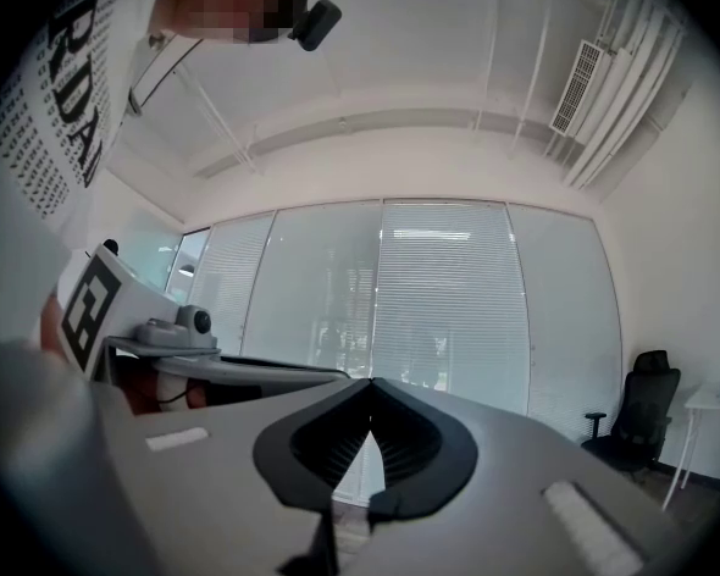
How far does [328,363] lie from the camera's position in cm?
123.5

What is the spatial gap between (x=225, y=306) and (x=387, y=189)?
76.23 inches

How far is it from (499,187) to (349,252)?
1.544m

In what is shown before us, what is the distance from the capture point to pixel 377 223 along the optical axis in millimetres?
1481

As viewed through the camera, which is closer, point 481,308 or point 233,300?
point 481,308

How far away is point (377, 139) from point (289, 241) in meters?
1.618

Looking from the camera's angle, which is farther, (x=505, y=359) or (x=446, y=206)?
(x=446, y=206)

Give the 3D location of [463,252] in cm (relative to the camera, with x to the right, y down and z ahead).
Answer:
(77.8, -27.5, 126.0)

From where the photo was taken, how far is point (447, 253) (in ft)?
4.214

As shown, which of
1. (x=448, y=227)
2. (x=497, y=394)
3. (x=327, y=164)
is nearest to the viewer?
(x=497, y=394)

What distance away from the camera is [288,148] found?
2.238m

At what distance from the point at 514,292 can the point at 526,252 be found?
1.250 ft

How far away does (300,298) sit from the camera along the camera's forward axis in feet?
4.712

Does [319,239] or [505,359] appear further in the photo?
[319,239]

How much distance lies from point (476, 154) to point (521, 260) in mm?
1293

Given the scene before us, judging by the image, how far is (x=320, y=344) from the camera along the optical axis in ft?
4.229

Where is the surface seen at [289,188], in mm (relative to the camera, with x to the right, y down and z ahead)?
(-812, -1135, 1903)

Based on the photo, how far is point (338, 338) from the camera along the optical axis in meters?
1.272

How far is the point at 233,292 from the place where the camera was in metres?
1.636

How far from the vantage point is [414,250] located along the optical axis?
1346 millimetres

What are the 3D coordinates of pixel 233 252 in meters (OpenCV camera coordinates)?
(-1.396, -0.394, 1.809)

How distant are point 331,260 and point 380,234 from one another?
0.445 metres

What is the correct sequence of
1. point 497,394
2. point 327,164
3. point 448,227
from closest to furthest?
point 497,394 → point 448,227 → point 327,164
